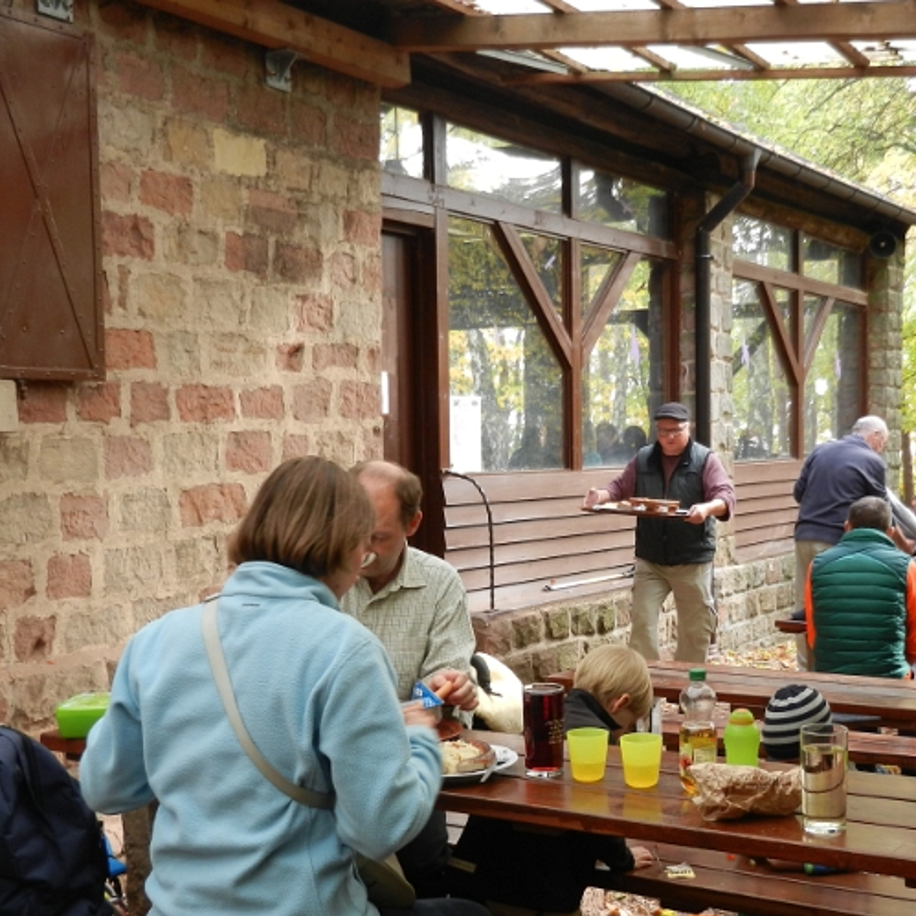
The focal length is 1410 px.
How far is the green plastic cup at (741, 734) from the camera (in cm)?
344.1
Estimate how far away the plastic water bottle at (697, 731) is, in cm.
339.5
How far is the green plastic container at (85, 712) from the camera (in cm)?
409.4
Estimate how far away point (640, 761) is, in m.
3.393
